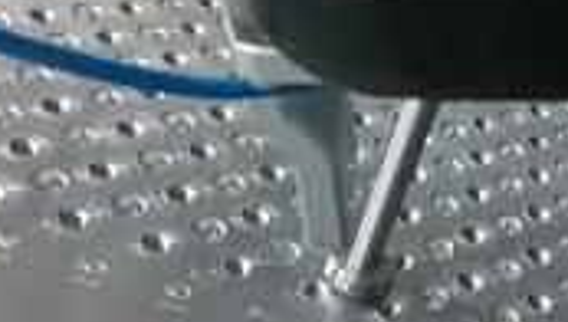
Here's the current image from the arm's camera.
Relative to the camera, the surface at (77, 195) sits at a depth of 25.9 cm.
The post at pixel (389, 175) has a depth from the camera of 23.4 cm.
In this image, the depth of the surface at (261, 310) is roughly 24.2 cm.
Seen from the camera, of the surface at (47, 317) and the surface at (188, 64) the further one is the surface at (188, 64).
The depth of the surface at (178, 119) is 29.5 cm.
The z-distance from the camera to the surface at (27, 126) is 27.6 cm.
